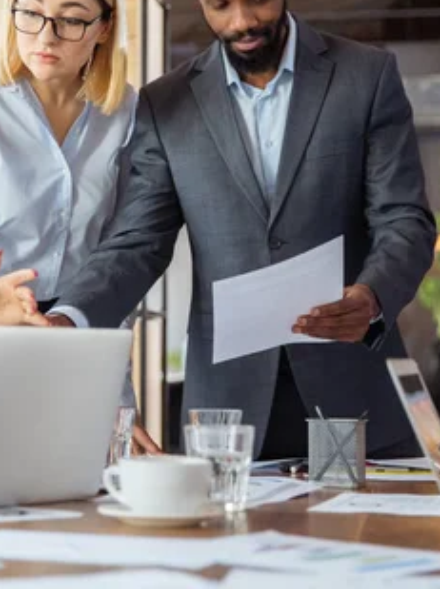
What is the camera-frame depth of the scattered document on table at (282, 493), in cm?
164.7
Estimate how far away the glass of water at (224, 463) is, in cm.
142.8
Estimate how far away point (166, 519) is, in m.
1.298
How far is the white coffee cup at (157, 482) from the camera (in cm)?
130.8
